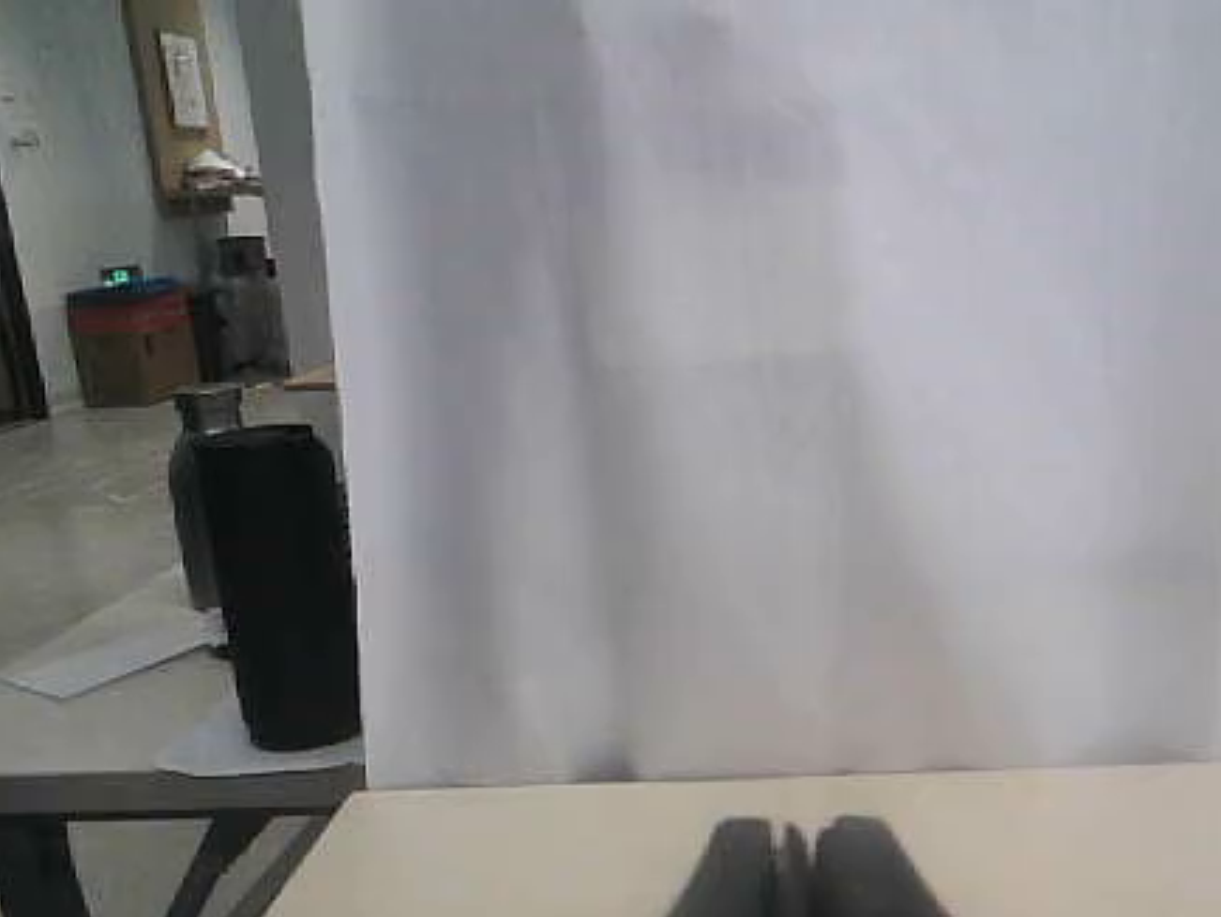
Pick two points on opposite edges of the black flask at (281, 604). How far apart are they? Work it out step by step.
True size: about 18.7 cm
Edges: (259, 425), (299, 748)
Size in pixels = sqrt((299 - 259)^2 + (748 - 425)^2) = 325 px
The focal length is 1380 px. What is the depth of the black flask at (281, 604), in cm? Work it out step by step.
Distance = focal length * true size / size in pixels = 1380 * 18.7 / 325 = 79.4 cm
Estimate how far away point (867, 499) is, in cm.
68.0
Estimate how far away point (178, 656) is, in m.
0.99
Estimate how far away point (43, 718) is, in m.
0.88
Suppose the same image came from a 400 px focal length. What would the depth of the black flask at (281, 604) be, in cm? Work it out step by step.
Distance = focal length * true size / size in pixels = 400 * 18.7 / 325 = 23.0 cm
